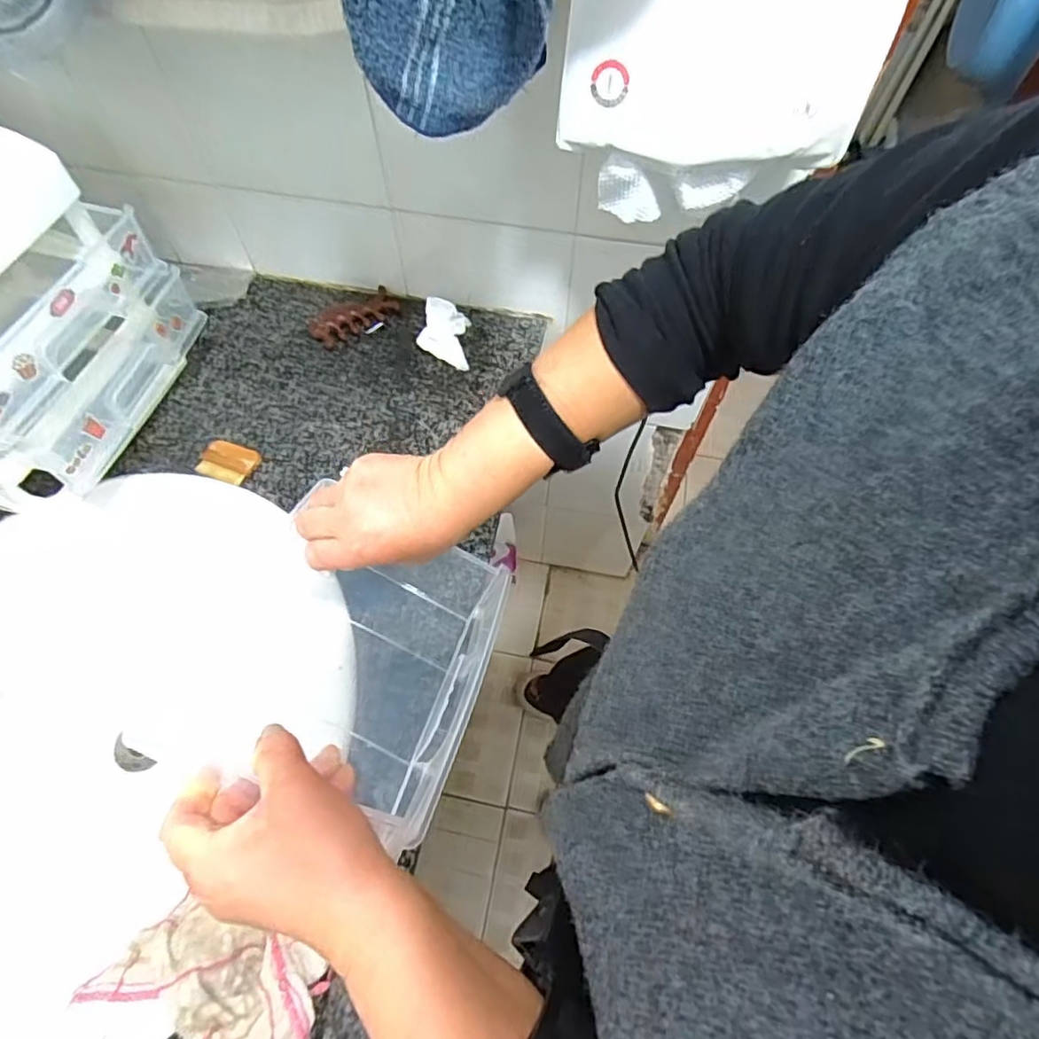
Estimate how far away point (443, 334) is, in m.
0.691
